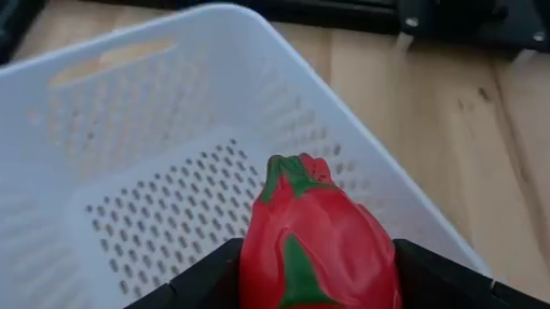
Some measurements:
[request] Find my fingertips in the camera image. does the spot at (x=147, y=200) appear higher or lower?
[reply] Higher.
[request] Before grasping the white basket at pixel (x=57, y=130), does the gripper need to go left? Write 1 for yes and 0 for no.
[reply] 1
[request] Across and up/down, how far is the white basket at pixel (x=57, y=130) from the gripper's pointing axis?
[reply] Left by 13.2cm and up by 2.6cm.
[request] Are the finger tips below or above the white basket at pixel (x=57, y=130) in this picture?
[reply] Below.
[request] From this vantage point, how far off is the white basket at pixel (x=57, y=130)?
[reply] 18.3cm.
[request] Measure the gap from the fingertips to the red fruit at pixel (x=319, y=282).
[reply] 2.8cm.
